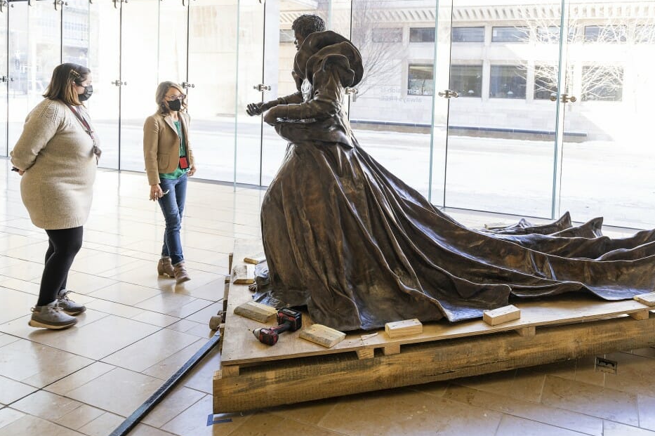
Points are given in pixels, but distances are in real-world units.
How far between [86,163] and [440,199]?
5803mm

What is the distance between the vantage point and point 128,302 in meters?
4.63

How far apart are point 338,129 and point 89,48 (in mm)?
10399

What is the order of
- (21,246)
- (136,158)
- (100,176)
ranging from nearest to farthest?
(21,246) → (100,176) → (136,158)

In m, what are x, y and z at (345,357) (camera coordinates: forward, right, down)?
(3.13, 0.09, 0.65)

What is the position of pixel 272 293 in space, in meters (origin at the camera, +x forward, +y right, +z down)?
(3.70, -0.31, 0.42)

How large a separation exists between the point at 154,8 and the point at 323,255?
9.58 m

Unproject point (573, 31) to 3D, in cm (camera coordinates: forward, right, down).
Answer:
(802, 298, -226)

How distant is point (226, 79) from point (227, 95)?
29cm

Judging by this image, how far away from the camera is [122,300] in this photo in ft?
15.3

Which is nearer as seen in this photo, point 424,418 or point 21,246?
point 424,418

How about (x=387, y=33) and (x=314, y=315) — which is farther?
(x=387, y=33)

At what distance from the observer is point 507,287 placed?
3.58 metres

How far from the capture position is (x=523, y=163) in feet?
28.8

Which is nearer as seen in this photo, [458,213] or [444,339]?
[444,339]

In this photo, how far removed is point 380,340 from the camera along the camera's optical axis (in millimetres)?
3151

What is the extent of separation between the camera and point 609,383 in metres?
3.39

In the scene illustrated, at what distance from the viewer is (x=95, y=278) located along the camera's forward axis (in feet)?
17.0

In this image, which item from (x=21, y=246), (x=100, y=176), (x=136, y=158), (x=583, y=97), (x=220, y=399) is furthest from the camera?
(x=136, y=158)

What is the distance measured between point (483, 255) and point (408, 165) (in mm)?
5886

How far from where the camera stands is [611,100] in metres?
7.99

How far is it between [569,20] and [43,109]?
21.0 feet

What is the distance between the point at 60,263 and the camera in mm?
4055
